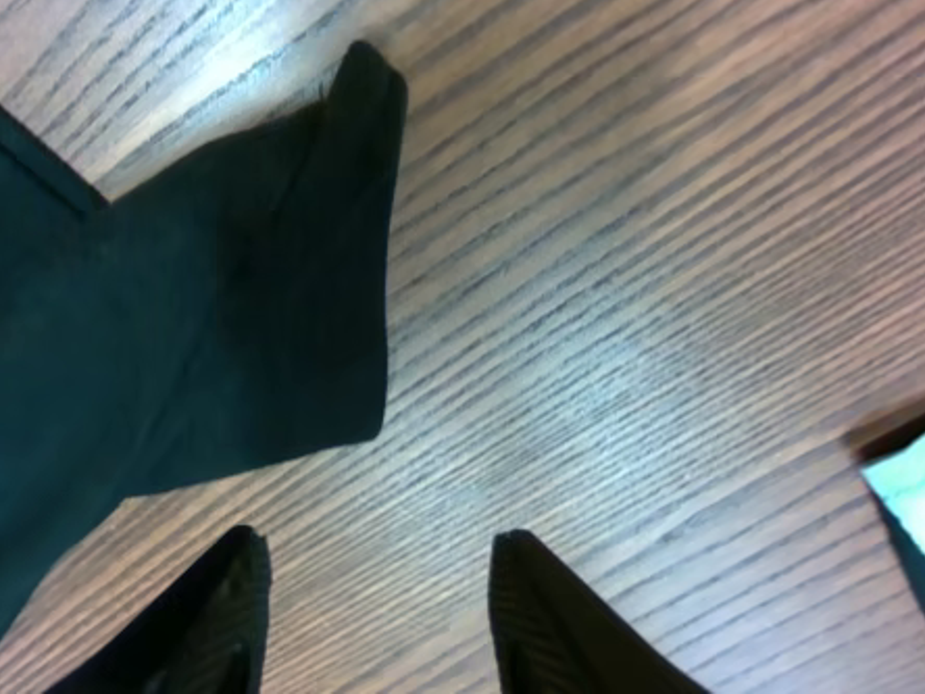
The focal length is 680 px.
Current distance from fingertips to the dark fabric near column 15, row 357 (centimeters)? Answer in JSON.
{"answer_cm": 10.9}
